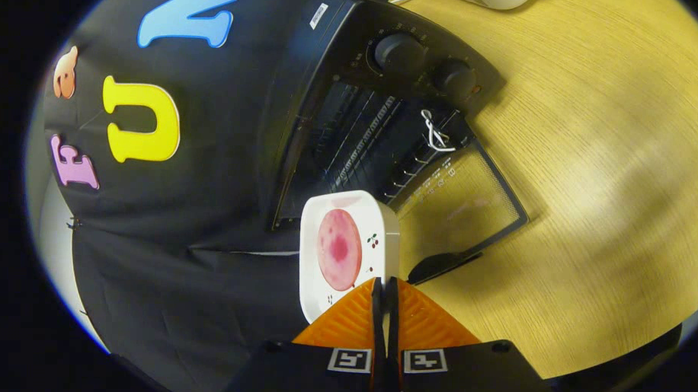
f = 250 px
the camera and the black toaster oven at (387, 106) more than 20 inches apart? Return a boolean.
false
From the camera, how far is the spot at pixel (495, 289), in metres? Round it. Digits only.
0.21
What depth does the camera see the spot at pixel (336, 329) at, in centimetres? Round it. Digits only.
9
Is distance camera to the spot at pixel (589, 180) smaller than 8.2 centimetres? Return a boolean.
false
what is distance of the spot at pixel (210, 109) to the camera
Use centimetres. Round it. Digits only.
54
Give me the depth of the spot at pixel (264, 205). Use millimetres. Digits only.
312
